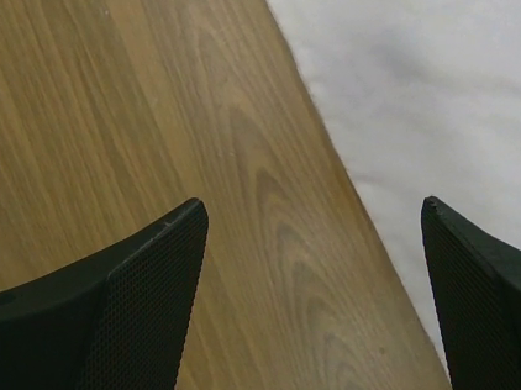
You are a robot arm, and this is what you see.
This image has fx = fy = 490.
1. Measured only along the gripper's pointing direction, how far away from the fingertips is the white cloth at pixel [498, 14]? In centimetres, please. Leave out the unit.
11.3
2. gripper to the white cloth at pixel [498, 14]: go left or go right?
right
